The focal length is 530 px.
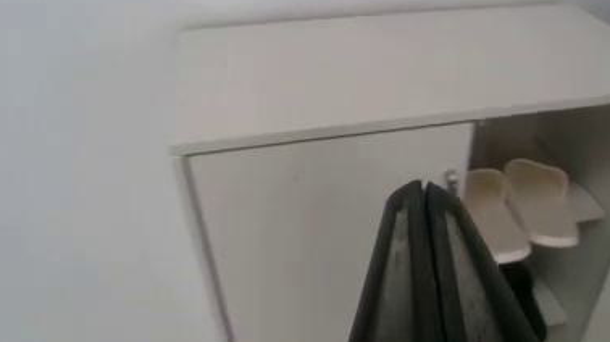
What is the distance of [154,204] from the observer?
844 mm

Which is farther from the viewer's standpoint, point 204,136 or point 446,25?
point 446,25

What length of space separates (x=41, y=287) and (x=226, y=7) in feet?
1.782

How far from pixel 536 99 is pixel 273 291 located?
1.060ft

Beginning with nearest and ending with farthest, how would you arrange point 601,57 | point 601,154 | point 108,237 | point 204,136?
1. point 204,136
2. point 601,57
3. point 601,154
4. point 108,237

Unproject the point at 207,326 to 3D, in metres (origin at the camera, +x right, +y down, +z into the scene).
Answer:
(-0.180, 0.292, 1.002)

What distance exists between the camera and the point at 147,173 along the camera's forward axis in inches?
32.05

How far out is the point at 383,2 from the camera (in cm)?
72.8

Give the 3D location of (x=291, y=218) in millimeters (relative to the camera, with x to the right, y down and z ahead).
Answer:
(-12, 45, 503)

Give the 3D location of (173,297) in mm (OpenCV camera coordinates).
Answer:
(-227, 223, 950)

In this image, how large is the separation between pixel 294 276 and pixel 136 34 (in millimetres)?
379

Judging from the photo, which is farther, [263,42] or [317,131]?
[263,42]

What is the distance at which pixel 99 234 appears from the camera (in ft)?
2.815

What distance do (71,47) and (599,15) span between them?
0.738 m

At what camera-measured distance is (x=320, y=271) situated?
21.58 inches

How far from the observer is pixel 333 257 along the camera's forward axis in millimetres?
540

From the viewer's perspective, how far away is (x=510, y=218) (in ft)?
2.223

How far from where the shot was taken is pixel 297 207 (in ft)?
1.634

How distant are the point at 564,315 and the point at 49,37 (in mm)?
850

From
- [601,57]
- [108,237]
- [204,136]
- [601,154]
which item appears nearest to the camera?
[204,136]

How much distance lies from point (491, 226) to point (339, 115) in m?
0.301

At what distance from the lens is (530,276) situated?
87.1 cm

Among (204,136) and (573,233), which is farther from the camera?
(573,233)
